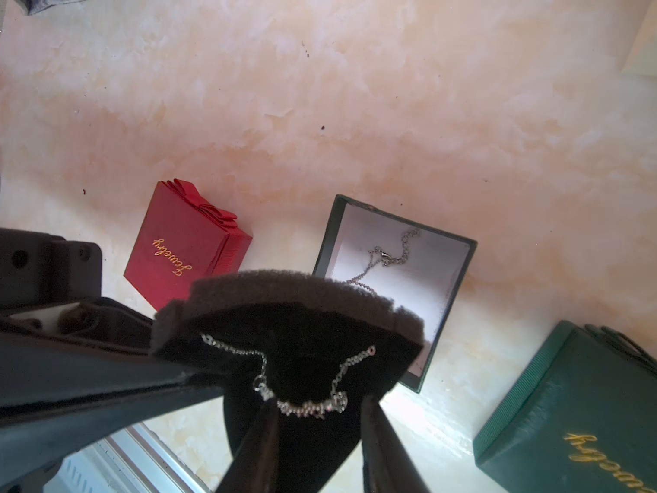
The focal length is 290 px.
- EE-frame delta to the lid: 0.13m to the right, 0.04m down, 0.03m forward
- measured fingertip distance to the open box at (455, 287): 0.12m
